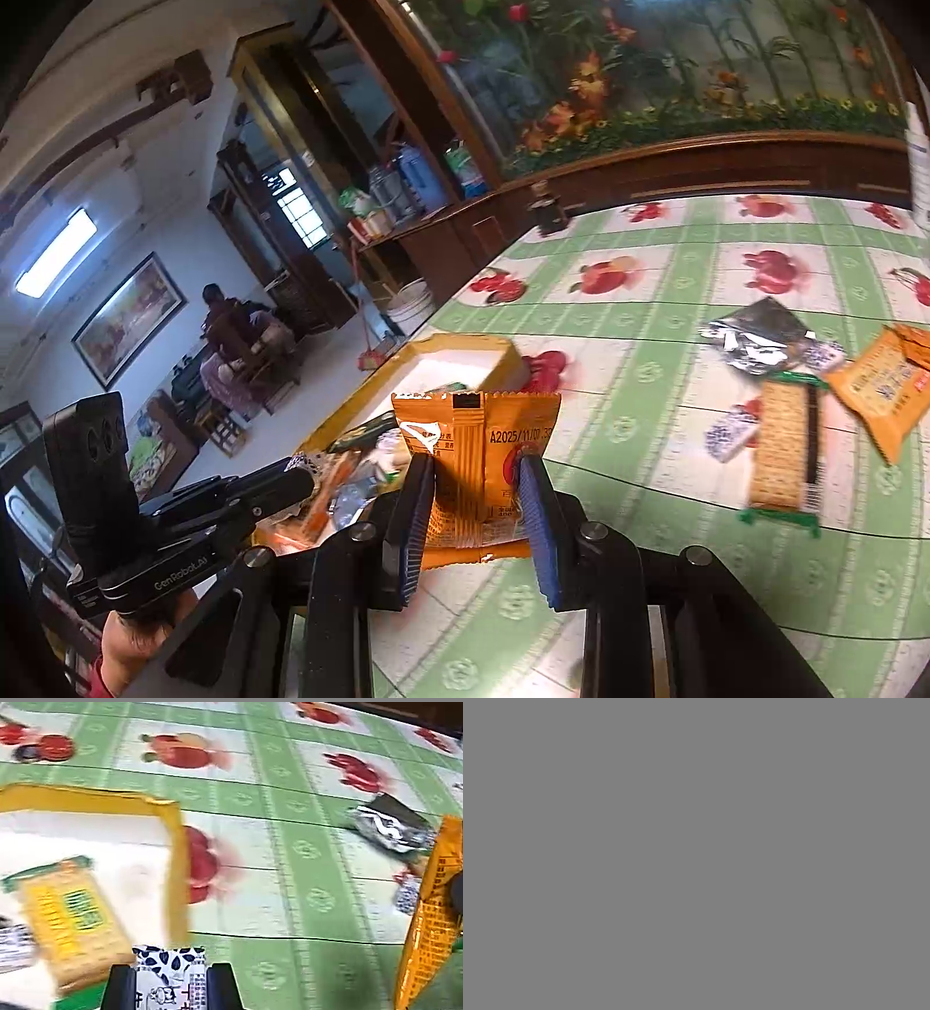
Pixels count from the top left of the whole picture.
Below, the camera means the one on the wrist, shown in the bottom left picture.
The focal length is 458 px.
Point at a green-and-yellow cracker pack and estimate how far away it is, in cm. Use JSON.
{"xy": [72, 918], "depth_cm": 25.2}
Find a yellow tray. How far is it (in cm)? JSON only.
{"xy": [72, 800], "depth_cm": 31.7}
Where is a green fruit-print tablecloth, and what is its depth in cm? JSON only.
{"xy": [309, 908], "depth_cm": 31.1}
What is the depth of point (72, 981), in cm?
22.3
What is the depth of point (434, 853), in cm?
15.0
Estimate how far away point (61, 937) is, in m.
0.24
